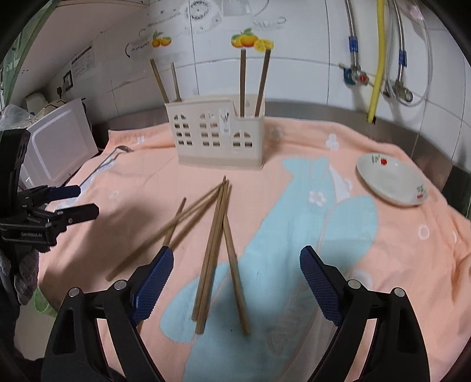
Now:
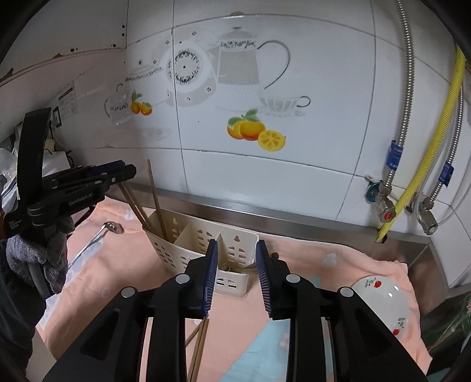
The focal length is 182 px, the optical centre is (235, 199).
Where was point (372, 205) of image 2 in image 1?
[352, 89]
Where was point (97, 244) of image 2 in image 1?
[107, 165]
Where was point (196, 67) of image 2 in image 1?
[207, 9]
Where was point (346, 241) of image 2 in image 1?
[342, 121]
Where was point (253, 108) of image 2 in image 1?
[248, 28]
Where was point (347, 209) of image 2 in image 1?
[334, 94]
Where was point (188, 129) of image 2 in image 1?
[201, 47]
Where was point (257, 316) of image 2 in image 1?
[277, 179]
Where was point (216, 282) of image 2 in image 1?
[233, 144]
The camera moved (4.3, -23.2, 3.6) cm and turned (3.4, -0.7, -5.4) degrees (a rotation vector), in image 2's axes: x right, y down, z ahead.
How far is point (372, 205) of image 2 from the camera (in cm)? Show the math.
Match in image 1: (352, 89)
Lens distortion: too large to triangulate
Estimated depth ≈ 28.3 cm
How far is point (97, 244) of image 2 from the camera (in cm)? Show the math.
Match in image 1: (107, 165)
Lens distortion: too large to triangulate
Estimated depth ≈ 39.5 cm
